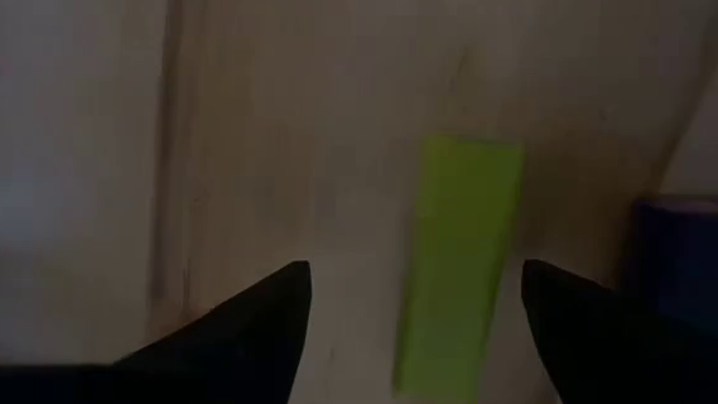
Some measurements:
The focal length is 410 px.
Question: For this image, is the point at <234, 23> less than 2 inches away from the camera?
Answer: no

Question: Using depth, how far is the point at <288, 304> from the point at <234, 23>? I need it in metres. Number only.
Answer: 0.076

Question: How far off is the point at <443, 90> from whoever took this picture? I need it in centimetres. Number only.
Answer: 10.7

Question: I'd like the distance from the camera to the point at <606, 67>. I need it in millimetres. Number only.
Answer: 99

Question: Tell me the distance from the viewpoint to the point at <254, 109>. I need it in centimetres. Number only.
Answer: 11.7

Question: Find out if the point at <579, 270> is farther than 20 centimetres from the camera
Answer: no

